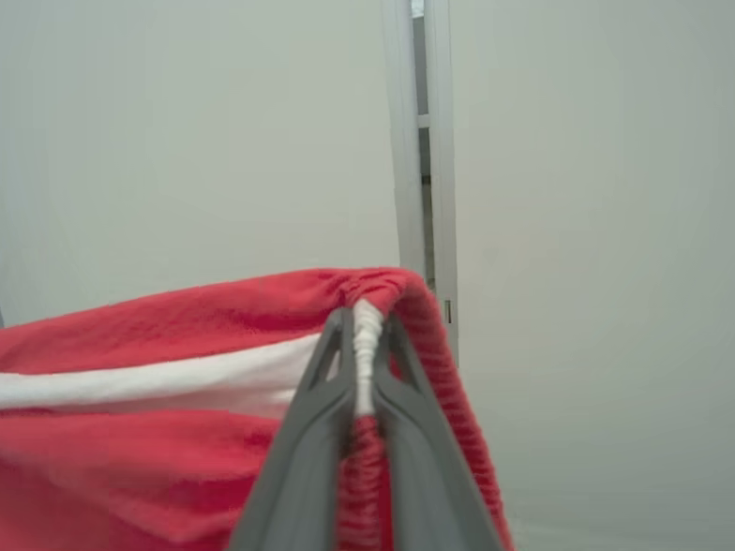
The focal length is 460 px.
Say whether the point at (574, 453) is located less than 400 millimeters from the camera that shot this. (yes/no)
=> no
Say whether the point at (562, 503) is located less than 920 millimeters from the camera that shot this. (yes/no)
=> yes
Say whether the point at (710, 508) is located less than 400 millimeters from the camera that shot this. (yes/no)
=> no
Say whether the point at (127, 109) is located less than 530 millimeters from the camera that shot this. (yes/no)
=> no
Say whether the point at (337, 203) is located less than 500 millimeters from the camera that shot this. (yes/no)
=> no
